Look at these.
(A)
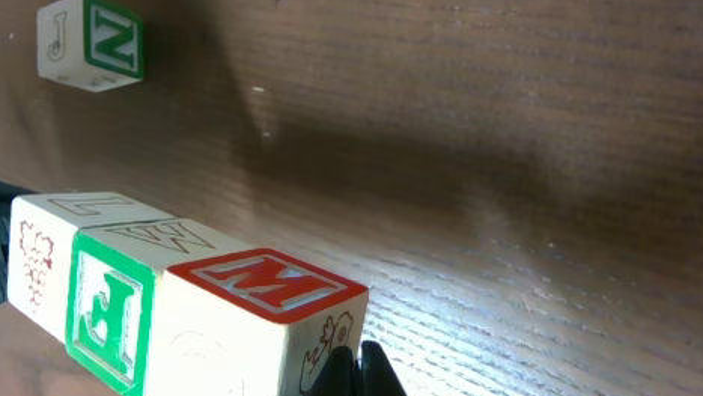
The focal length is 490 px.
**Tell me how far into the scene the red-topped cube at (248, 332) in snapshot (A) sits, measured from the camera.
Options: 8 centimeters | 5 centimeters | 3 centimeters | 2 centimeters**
8 centimeters

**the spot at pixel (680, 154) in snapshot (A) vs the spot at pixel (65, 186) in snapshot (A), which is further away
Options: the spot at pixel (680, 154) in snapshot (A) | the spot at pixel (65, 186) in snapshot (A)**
the spot at pixel (65, 186) in snapshot (A)

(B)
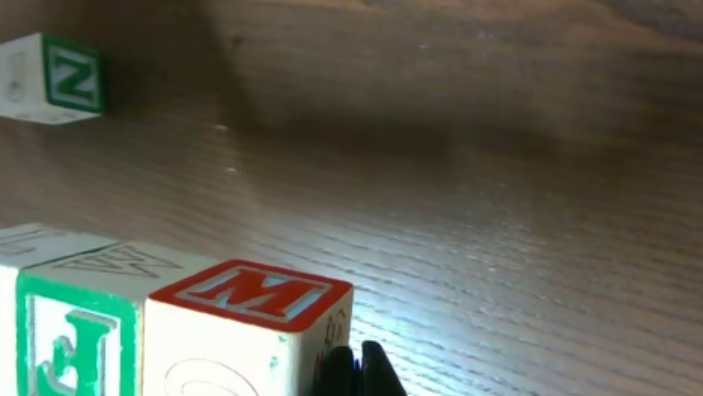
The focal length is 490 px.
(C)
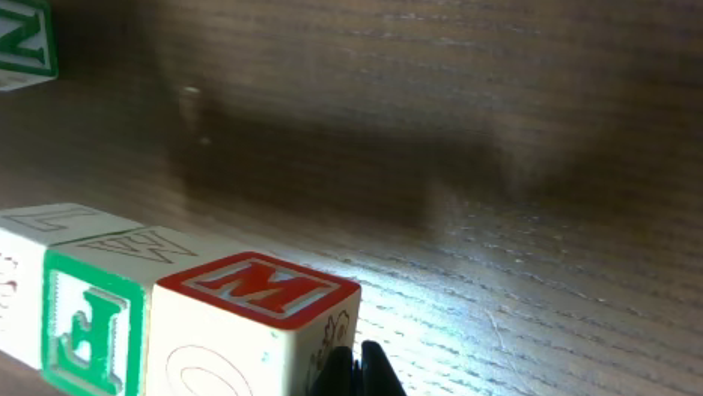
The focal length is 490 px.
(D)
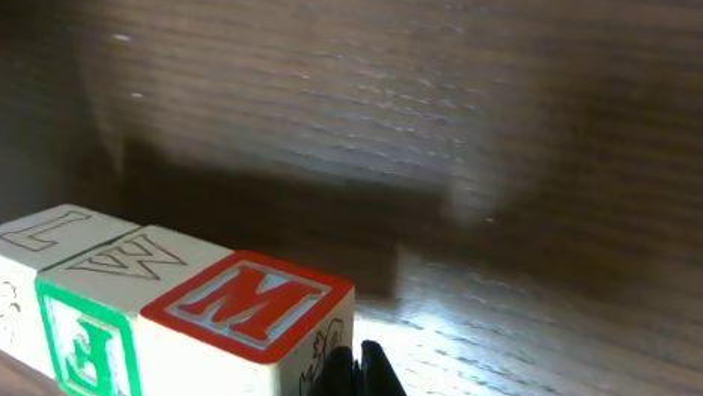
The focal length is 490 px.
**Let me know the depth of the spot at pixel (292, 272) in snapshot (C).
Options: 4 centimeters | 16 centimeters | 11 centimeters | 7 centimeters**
11 centimeters

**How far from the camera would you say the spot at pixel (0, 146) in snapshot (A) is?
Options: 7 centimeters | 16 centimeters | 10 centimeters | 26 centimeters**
26 centimeters

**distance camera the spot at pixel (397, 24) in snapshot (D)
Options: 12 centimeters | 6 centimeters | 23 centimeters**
12 centimeters

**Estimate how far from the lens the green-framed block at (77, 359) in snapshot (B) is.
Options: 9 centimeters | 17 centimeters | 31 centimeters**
9 centimeters

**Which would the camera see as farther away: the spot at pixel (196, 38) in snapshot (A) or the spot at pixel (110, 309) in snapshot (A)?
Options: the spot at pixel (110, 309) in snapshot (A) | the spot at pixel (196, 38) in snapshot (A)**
the spot at pixel (196, 38) in snapshot (A)

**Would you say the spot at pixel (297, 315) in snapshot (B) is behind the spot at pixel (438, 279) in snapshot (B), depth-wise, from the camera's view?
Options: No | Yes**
No

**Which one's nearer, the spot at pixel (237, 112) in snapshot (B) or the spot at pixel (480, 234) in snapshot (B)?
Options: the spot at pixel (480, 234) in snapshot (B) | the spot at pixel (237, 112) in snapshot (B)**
the spot at pixel (480, 234) in snapshot (B)

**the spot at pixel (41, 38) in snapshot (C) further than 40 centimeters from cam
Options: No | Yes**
No

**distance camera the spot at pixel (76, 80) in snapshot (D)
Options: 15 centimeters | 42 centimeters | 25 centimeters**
15 centimeters

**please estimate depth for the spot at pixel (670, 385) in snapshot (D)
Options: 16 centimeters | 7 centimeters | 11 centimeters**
11 centimeters

